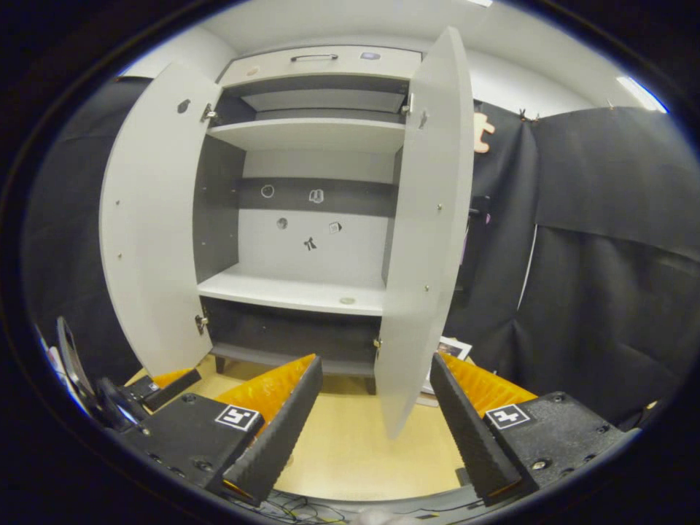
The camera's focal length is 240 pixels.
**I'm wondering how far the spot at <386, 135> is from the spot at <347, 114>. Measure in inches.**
10.7

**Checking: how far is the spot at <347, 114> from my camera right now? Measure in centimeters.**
60.9

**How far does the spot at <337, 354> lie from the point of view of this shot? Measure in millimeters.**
687

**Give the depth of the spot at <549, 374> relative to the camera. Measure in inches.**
26.9

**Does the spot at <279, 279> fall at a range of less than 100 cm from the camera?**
yes

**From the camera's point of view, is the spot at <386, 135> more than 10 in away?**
yes

